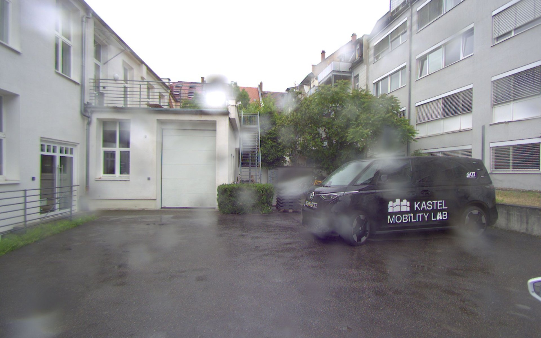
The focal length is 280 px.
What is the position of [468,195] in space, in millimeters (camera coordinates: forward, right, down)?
(6414, 4519, 546)

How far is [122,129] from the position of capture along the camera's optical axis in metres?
12.0

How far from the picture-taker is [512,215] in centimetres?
718

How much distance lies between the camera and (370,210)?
6050 millimetres

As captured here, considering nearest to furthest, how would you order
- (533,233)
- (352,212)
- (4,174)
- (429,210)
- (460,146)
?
1. (352,212)
2. (429,210)
3. (533,233)
4. (4,174)
5. (460,146)

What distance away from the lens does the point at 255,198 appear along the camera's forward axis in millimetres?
9868

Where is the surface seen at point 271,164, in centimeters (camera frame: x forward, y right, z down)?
(2263, -7, -48)

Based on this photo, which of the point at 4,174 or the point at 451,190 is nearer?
the point at 451,190

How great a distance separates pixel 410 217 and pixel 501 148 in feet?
41.7

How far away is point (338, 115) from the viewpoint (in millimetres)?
17482

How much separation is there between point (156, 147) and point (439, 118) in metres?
15.9

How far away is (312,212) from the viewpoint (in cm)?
642

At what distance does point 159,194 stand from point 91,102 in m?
5.48

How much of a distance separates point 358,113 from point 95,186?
48.5 ft

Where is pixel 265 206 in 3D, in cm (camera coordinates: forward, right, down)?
(1015, -25, 125)

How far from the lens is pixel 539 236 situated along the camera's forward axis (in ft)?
21.3

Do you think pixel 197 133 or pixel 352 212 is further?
pixel 197 133

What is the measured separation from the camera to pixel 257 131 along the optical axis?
2340cm

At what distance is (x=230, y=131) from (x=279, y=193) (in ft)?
18.1

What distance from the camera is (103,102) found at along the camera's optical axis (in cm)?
1317

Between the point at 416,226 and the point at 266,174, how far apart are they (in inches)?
660

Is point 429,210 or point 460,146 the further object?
point 460,146

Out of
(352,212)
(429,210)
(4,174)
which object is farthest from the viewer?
(4,174)
